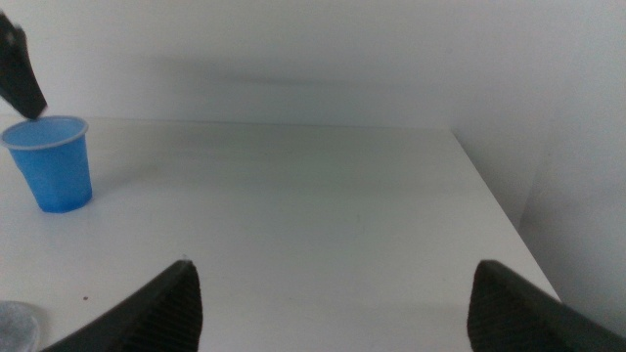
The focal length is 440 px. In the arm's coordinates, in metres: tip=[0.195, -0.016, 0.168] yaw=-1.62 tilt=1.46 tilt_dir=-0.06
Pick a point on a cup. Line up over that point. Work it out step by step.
Cup: pixel (49, 160)
Going straight down, the gripper lands: below the image
Gap right in the image ≈ -0.238 m
Gap up in the image ≈ 0.269 m
Image right, in the arm's axes = (cos(yaw), sin(yaw)) = (cos(-1.62), sin(-1.62)) = (-0.049, -0.999)
Image up, in the arm's axes = (-sin(yaw), cos(yaw)) = (0.999, -0.049)
Move = gap right · image right + gap up · image up = -0.238 · (-0.049, -0.999) + 0.269 · (0.999, -0.049) = (0.280, 0.225) m
Goal = tip + move = (0.195, -0.016) + (0.280, 0.225) = (0.475, 0.209) m
Distance to move = √(0.280² + 0.225²) = 0.359 m
Lined up to begin with (within 0.02 m)? 0.359 ≥ 0.02, so no
